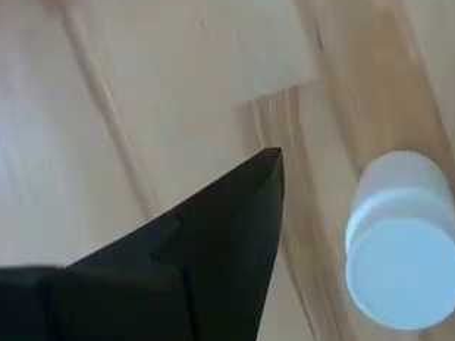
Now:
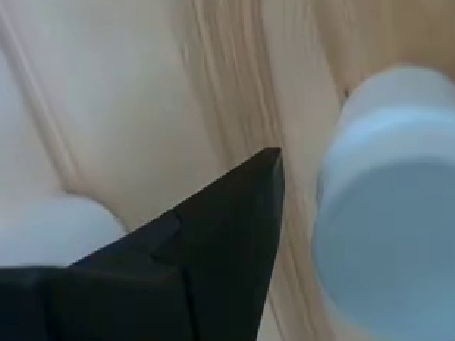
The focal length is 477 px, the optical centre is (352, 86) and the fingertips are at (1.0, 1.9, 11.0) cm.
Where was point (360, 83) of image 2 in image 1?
[369, 163]
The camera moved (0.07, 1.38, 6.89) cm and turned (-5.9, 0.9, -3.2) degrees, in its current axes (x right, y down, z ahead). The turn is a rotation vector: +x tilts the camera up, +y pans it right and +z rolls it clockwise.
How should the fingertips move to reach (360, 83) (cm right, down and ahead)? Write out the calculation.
Same point in image 1: (369, 163)
Lens distortion: small
With the camera's turn undone = (369, 163) rotated by (5.9, -0.9, 3.2) degrees = (358, 114)
Shift in y = 114 - 83 = 31 px
Pixels from centre = 114 - 86 = 28 px
Depth = (focal length * move down - pixels from centre * move ahead) / shift = (477 * 1.38 - 28 * 6.89) / 31 = (658.26 - 192.92) / 31 = 465.34 / 31 = 15.0 cm
Right of the camera = (x - centre x) * depth / focal length = (360 - 352) * 15.0 / 477 = 0.3 cm
Down from the camera = (y - centre y) * depth / focal length = (83 - 86) * 15.0 / 477 = -0.1 cm
From the fingertips = (right, down, depth) - fingertips = (0.3, -0.1, 15.0) - (1.0, 1.9, 11.0) = (-0.7, -2.0, 4.0) cm
Between the fingers? no
